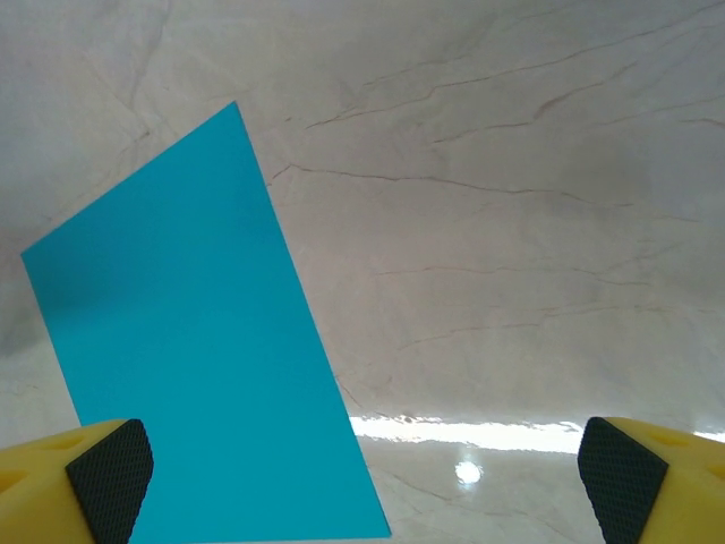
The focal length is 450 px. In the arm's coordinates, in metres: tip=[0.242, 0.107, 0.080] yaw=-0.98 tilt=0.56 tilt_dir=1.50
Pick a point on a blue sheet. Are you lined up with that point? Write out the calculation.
Blue sheet: at (170, 294)
Spot straight below the gripper: (453, 348)
Gap right in the image ~ -0.140 m
Gap up in the image ~ 0.011 m
Image right, in the arm's axes = (cos(yaw), sin(yaw)) = (cos(-0.98), sin(-0.98)) = (0.557, -0.830)
Image up, in the arm's axes = (-sin(yaw), cos(yaw)) = (0.830, 0.557)
Move = gap right * image right + gap up * image up = -0.140 * (0.557, -0.830) + 0.011 * (0.830, 0.557) = (-0.069, 0.122) m
Target = tip + move = (0.242, 0.107) + (-0.069, 0.122) = (0.173, 0.229) m
Distance to move = sqrt((-0.069)**2 + 0.122**2) = 0.140 m
Lined up (within 0.02 m)? 0.140 >= 0.02, so no
